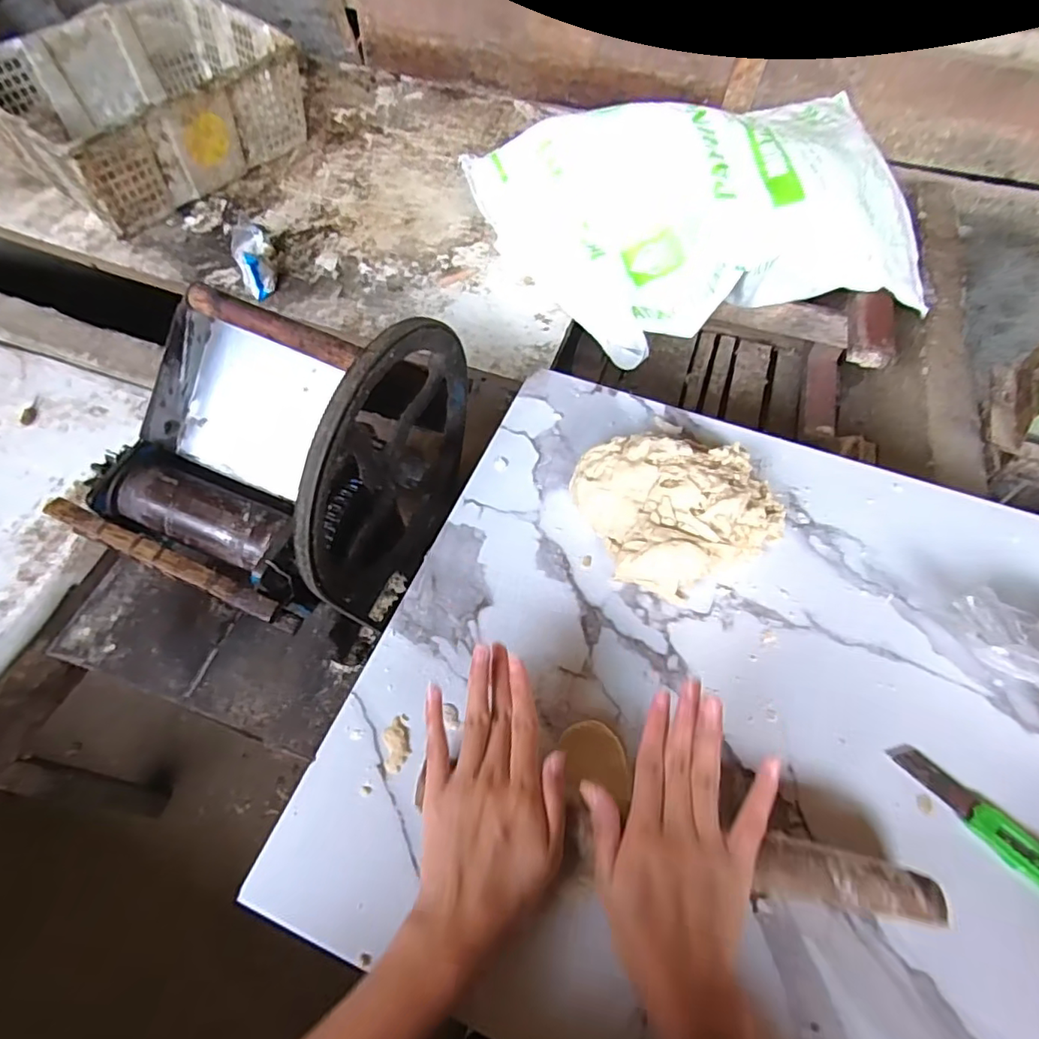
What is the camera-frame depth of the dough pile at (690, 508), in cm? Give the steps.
Opposite edges: (623, 436), (717, 583)
Physical span parallel to the image plane ≈ 14.3 cm
Span in the image = √((717 − 623)² + (583 − 436)²) = 174 px
Focal length ≈ 570 px
Distance = focal length × physical span / span in the image = 570 × 14.3 / 174 = 46.8 cm
